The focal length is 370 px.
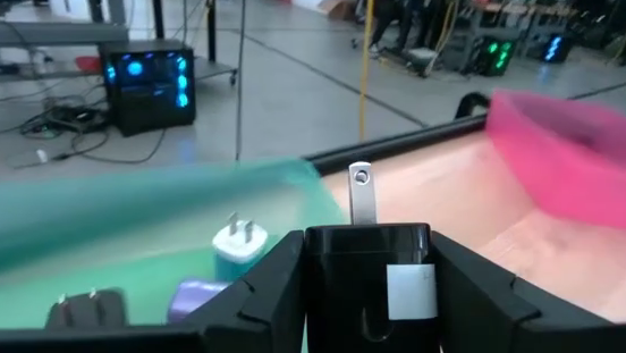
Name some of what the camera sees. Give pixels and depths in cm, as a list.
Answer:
- white label (412,292): 8.6 cm

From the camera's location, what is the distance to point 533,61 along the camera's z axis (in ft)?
16.24

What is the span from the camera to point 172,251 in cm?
27.9

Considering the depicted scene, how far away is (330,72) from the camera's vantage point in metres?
3.78

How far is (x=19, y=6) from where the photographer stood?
2.96m

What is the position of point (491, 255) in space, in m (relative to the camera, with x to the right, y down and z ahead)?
(0.158, 0.070, 0.316)

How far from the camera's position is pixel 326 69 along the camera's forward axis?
3.84 m

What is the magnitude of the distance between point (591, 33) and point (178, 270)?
5827 mm

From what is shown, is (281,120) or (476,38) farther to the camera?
(476,38)

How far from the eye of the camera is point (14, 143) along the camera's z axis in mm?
1968

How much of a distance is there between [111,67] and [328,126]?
1353 mm

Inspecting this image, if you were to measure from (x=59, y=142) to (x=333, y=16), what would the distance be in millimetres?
5035

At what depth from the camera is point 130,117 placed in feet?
7.20

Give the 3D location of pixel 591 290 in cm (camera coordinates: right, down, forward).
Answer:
(23.0, 9.4, 29.1)

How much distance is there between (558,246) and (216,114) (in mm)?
2487

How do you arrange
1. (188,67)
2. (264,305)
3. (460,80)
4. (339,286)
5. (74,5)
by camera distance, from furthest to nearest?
(460,80)
(74,5)
(188,67)
(339,286)
(264,305)

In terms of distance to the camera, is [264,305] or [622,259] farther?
[622,259]

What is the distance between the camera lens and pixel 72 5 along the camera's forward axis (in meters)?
2.57
